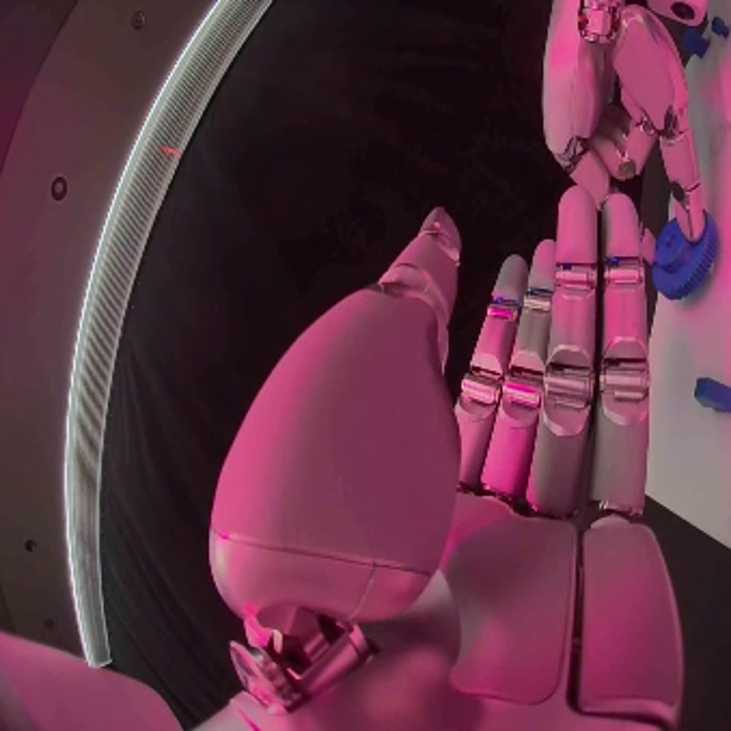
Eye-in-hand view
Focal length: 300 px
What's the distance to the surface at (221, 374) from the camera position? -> Estimated at 801 millimeters.
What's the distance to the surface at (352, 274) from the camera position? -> Estimated at 679 millimeters.
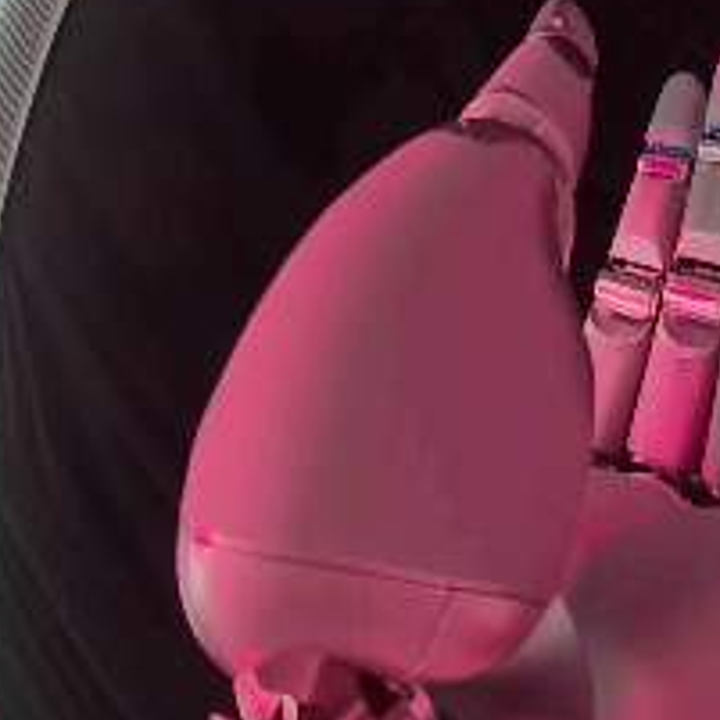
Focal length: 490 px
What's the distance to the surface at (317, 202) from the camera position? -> Estimated at 699 millimeters.
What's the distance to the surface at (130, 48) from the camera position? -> Estimated at 855 millimeters.
